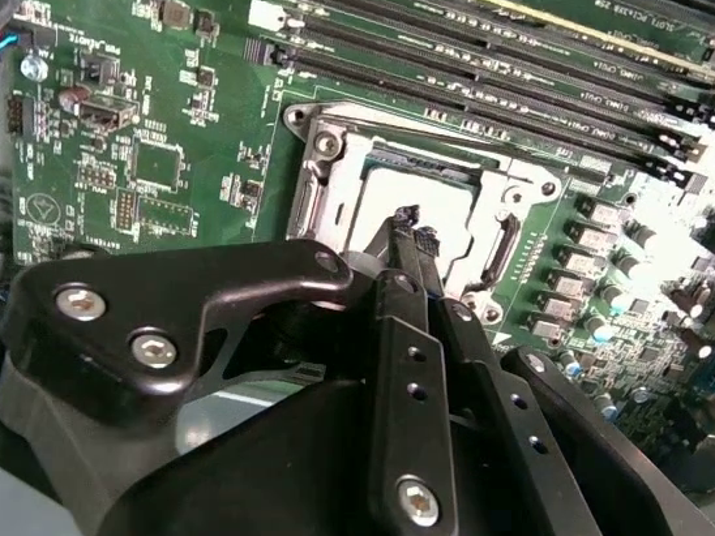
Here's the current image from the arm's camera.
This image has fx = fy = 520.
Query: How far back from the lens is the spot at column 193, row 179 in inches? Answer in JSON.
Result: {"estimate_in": 7.4}
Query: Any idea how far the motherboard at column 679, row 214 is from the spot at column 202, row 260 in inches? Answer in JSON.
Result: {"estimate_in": 7.1}
